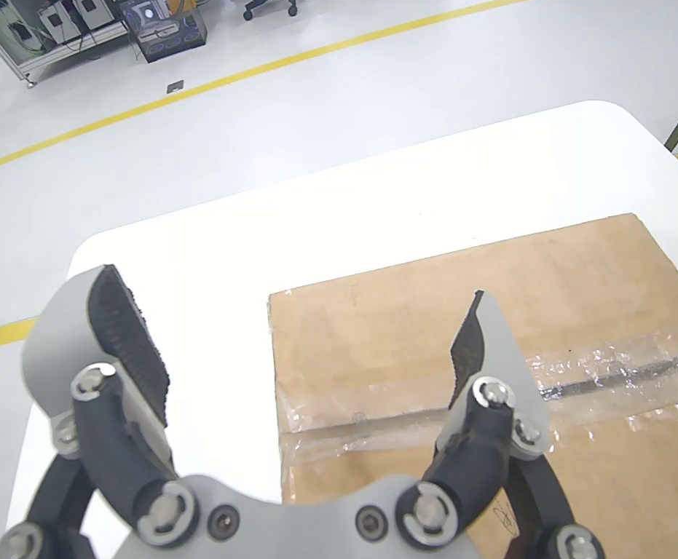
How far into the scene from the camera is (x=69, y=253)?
1485 mm

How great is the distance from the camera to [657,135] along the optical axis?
138.1 cm

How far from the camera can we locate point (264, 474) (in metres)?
0.376

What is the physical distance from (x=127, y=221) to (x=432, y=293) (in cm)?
167.0

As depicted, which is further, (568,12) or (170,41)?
(170,41)

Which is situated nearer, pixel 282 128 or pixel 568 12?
pixel 282 128

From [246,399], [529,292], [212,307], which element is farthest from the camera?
[212,307]

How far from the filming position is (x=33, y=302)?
1.366 m

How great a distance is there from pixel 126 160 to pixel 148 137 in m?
0.197

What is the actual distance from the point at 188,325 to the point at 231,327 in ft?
0.223

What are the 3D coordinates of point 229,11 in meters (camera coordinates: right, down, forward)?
(-0.862, -2.147, 2.621)

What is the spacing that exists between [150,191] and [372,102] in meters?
1.182

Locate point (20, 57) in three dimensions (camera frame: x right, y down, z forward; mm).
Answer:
(-2575, -1820, 2410)

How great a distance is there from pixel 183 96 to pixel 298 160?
3.557 feet

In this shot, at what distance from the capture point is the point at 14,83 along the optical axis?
2691 mm

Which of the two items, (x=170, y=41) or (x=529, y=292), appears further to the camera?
(x=170, y=41)

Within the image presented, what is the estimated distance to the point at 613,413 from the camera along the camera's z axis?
0.720 feet

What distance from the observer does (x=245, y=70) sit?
2082mm

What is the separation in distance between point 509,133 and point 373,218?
27.4 centimetres

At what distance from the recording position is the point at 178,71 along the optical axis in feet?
7.300

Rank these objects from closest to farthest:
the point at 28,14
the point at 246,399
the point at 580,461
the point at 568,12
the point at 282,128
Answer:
the point at 580,461, the point at 246,399, the point at 282,128, the point at 568,12, the point at 28,14

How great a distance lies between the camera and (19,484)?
39.5cm

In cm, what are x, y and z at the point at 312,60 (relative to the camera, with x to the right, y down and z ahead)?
(-15.1, -129.9, 202.2)
